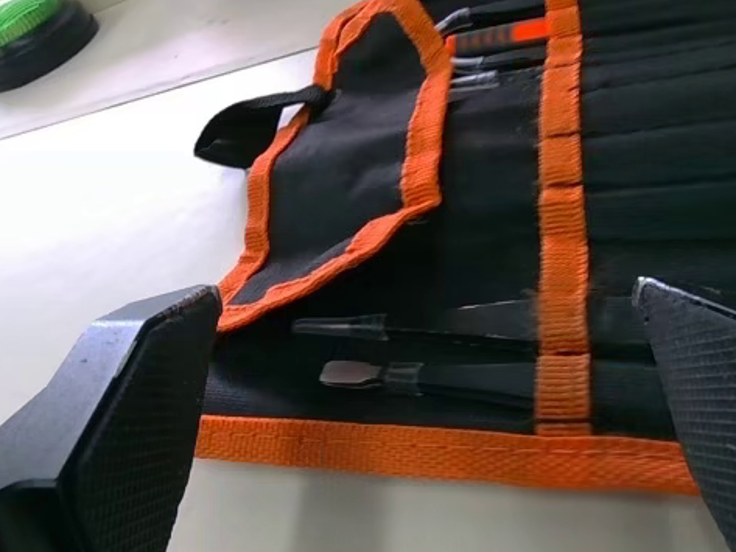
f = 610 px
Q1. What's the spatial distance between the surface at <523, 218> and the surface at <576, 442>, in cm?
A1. approximately 5.5 centimeters

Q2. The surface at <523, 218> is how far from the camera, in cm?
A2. approximately 14.2 centimeters

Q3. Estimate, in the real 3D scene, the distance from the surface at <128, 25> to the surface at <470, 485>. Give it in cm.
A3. approximately 37.7 centimeters

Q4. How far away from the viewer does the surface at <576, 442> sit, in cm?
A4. approximately 10.7 centimeters

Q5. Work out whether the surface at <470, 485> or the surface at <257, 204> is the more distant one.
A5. the surface at <257, 204>

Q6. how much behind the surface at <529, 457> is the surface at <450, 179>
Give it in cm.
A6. approximately 4.6 centimeters

